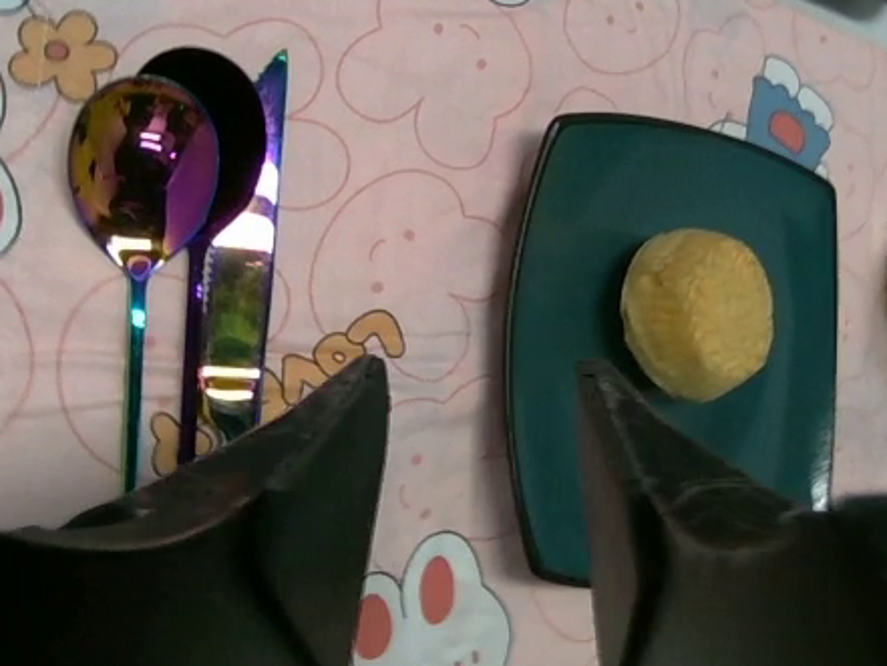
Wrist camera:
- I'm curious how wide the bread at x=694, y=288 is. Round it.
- Around 0.06 meters across.
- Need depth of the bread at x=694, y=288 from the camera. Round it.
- The bread at x=694, y=288 sits about 0.29 meters away.
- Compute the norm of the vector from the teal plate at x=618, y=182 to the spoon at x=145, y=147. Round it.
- Close to 0.17 meters.
